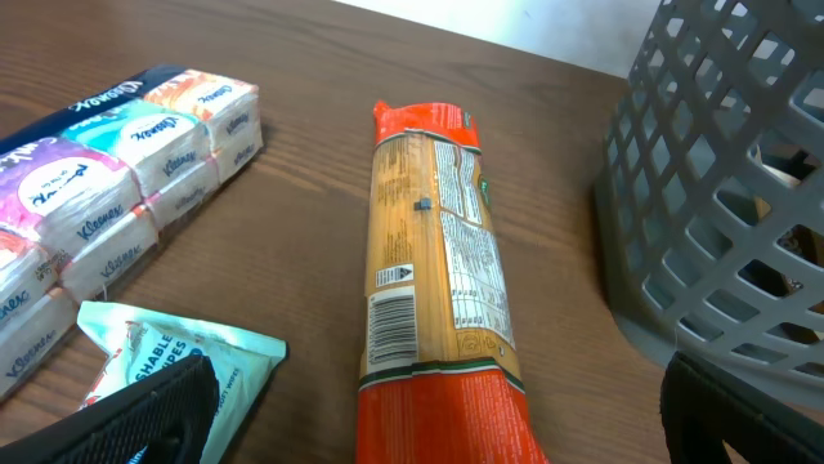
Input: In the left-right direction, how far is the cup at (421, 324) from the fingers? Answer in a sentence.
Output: I'd need a view that shows the cup, and this one doesn't.
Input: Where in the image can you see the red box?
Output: I don't see the red box anywhere in the frame.
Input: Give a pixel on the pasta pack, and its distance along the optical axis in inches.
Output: (431, 245), 9.3 inches
